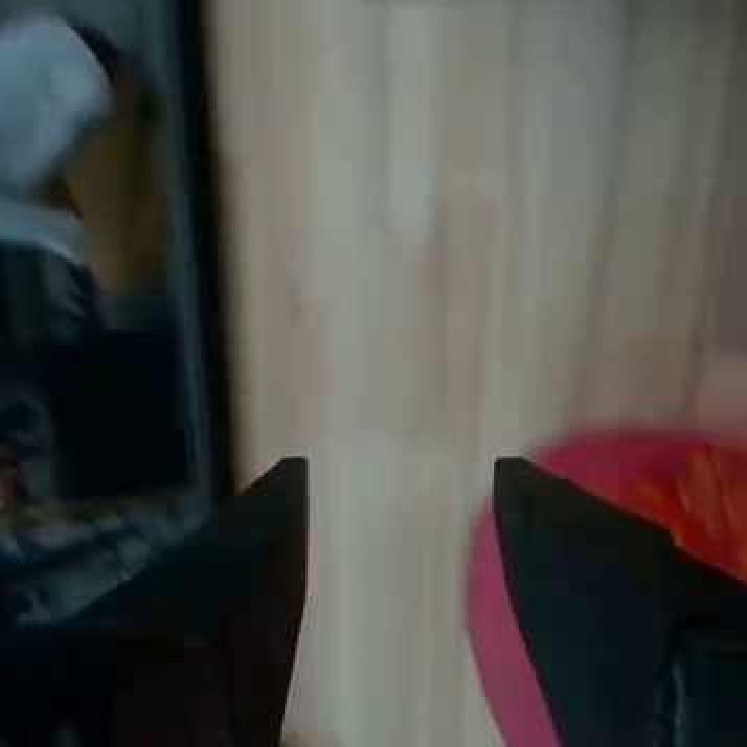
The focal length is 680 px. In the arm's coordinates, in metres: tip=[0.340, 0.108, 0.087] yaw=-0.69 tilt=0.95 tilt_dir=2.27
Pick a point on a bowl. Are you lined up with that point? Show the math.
Bowl: pixel (494, 624)
Where the gripper would land if lowered straight down: (712, 410)
Offset right in the picture ~ -0.031 m
Offset up in the picture ~ -0.058 m
Picture right, in the arm's axes = (cos(yaw), sin(yaw)) = (cos(-0.69), sin(-0.69)) = (0.771, -0.637)
Picture up, in the arm's axes = (-sin(yaw), cos(yaw)) = (0.637, 0.771)
Move = offset right * picture right + offset up * picture up = -0.031 * (0.771, -0.637) + (-0.058) * (0.637, 0.771) = (-0.061, -0.025) m
New position = tip + move = (0.340, 0.108) + (-0.061, -0.025) = (0.279, 0.083) m
Distance to move = sqrt((-0.061)**2 + (-0.025)**2) = 0.066 m
Lined up (within 0.02 m)? 0.066 >= 0.02, so no
